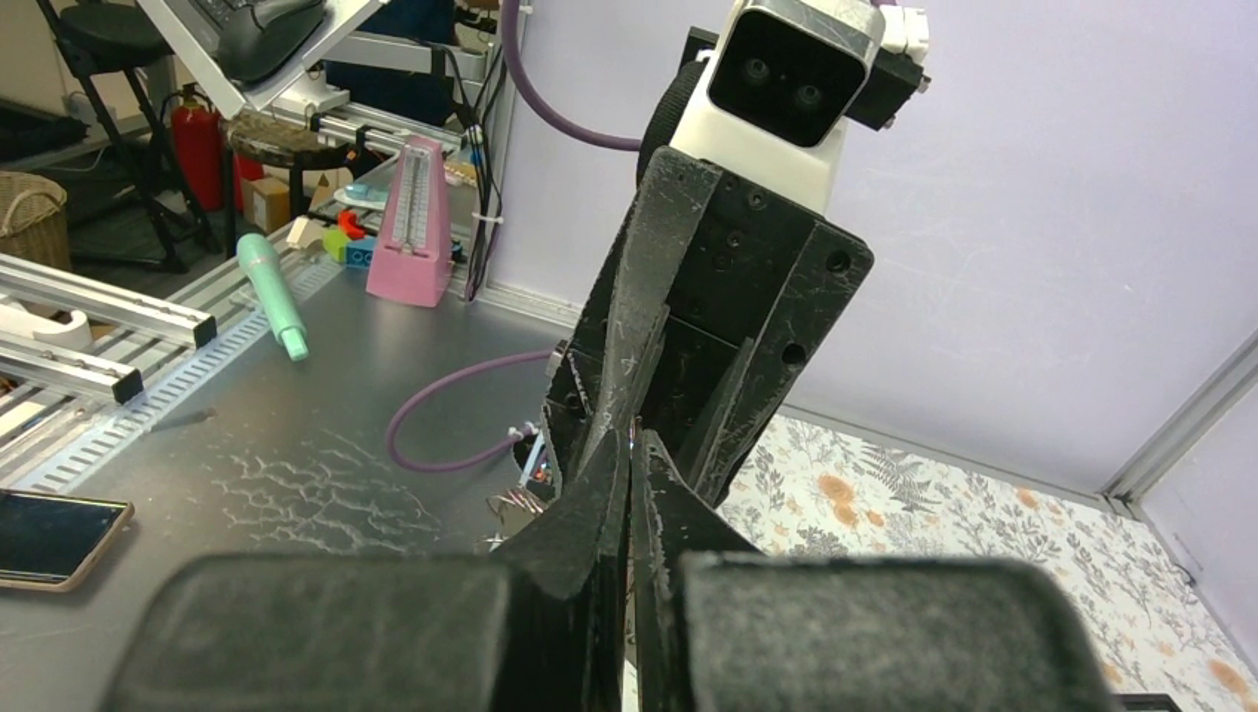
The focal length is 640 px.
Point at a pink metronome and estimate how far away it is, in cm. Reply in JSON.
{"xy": [411, 223], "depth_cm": 80.3}
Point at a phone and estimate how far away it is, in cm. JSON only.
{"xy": [52, 534], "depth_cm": 47.0}
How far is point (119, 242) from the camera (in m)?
2.09
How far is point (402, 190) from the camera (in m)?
0.78
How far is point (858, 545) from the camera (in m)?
0.70
